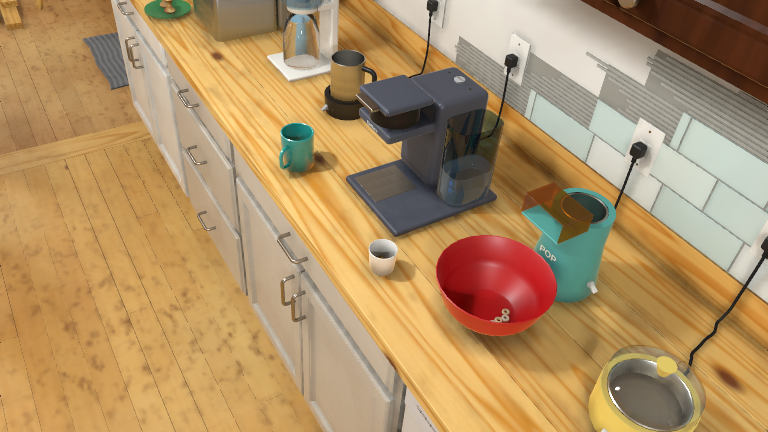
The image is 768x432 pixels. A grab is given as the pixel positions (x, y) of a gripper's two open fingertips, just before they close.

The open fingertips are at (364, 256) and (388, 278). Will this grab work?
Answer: Yes

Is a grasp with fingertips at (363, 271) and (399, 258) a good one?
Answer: Yes

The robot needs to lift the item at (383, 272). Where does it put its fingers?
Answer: [[366, 269], [399, 268]]

